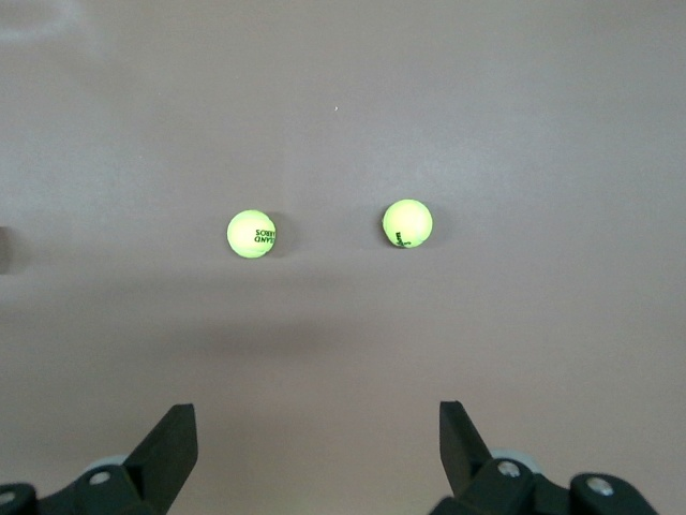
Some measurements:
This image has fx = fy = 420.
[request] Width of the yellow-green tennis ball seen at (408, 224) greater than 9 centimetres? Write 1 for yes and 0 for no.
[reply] 0
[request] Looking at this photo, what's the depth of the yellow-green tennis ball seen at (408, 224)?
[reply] around 561 millimetres
